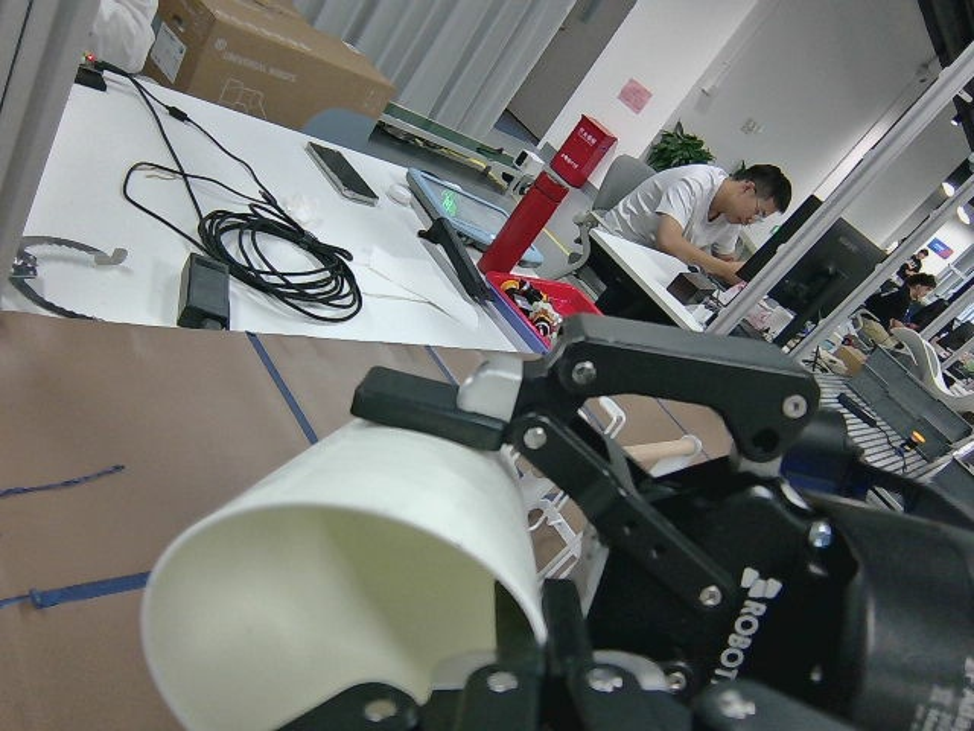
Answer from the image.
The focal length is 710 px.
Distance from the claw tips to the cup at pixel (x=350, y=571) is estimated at 6 centimetres.
